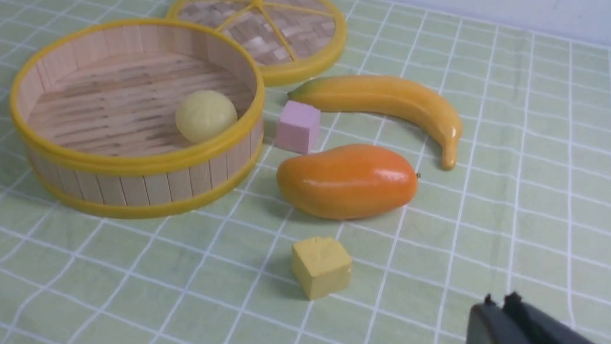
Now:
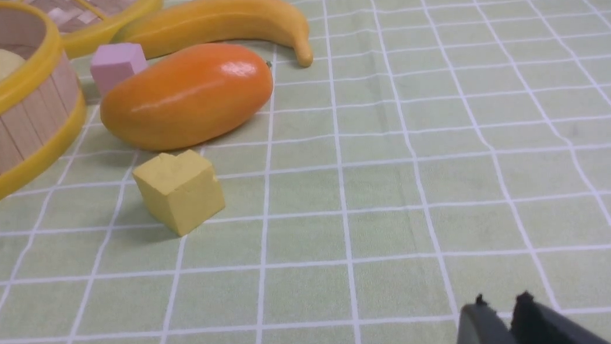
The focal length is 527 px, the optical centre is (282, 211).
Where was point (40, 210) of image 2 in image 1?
[213, 235]
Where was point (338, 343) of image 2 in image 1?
out of view
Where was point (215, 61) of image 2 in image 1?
[376, 164]
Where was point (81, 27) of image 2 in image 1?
[274, 62]
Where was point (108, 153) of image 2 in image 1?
[270, 199]
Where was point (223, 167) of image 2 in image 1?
[354, 249]
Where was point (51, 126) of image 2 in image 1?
[237, 167]
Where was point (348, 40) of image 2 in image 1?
[491, 154]
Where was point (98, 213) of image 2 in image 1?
[254, 254]
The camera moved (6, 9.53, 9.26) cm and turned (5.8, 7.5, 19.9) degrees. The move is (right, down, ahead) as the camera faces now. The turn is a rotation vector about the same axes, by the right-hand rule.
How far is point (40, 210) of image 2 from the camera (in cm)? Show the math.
In image 1: (213, 235)
Lens distortion: small
With the camera's turn undone = (213, 235) rotated by (-5.8, -7.5, -19.9) degrees = (164, 324)
Parallax in x = 164 - 40 = 124 px
Pixels from centre = 164 - 282 = -118 px
Depth = (focal length * move right - pixels from centre * move ahead) / parallax = (527 * 6 - (-118) * 9.26) / 124 = (3162 - (-1092.68)) / 124 = 4254.68 / 124 = 34.3 cm
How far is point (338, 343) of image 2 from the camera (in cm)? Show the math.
In image 1: out of view, so can't triangulate
Depth: about 25.7 cm
